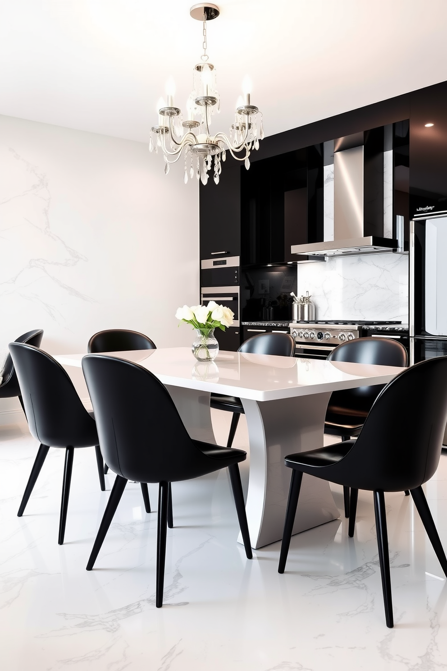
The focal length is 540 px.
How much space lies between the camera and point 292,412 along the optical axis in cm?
225

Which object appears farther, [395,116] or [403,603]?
[395,116]

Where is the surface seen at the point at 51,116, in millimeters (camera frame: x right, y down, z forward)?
(-1426, -1815, 4520)

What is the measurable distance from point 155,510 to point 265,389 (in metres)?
1.20

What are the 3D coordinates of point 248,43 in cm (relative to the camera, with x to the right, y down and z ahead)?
(15, -171, 319)

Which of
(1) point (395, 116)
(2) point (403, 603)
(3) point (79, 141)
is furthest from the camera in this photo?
(3) point (79, 141)

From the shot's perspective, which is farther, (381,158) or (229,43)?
(381,158)

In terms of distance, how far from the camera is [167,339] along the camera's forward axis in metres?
5.59

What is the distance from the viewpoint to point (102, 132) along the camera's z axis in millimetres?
4973

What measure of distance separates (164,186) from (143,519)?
3819 millimetres

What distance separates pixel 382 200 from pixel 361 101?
94cm

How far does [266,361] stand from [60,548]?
1261mm

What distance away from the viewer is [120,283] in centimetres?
520

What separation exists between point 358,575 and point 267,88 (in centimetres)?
324

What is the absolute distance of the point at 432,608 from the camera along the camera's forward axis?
5.71 ft

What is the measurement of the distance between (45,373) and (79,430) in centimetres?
28

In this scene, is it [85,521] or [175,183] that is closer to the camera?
[85,521]

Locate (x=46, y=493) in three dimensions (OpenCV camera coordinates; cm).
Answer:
(-94, 84, 288)

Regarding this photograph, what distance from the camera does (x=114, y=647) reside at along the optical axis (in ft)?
5.03

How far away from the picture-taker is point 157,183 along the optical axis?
5461mm

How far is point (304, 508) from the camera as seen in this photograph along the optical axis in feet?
7.72

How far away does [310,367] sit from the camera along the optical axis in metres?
2.44

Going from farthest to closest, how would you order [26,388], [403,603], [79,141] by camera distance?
[79,141]
[26,388]
[403,603]
